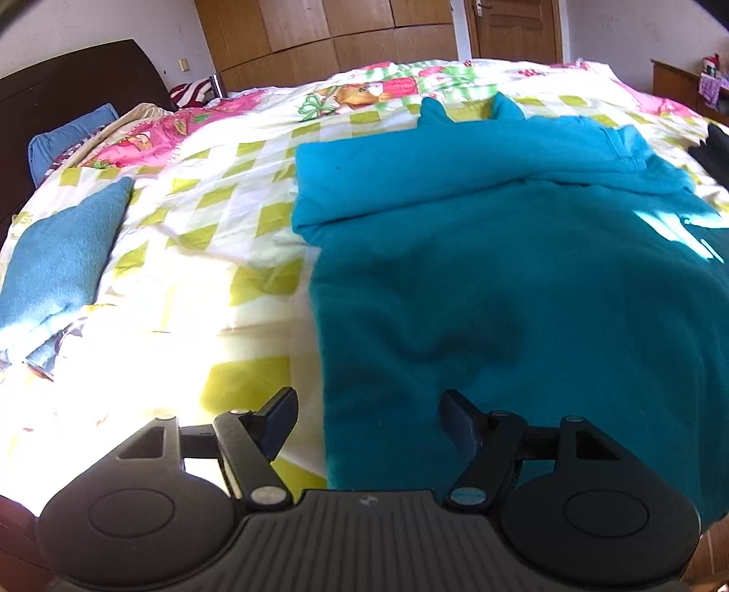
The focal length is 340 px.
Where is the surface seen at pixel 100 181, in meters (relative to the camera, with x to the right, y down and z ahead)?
(-0.544, -0.273, 0.492)

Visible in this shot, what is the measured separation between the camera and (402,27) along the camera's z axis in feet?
5.31

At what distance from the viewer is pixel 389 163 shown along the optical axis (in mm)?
315

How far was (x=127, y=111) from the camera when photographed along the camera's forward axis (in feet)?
2.68

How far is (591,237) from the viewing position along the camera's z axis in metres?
0.21

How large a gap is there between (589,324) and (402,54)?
2389mm

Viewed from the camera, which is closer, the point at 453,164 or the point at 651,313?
the point at 651,313

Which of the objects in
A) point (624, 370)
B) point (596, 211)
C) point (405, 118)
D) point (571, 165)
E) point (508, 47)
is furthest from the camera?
point (508, 47)

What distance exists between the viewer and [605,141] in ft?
1.04

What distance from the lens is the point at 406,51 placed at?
1.76 metres

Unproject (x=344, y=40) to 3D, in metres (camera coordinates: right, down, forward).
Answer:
(-0.153, -1.816, 1.686)

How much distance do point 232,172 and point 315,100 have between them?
1.008ft

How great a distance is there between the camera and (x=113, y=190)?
1.412ft

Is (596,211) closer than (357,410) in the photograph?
No

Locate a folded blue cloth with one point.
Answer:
(59,260)

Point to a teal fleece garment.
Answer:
[524, 283]

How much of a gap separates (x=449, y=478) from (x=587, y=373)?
0.09m

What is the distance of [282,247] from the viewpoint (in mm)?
286

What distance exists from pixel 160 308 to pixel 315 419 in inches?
7.60
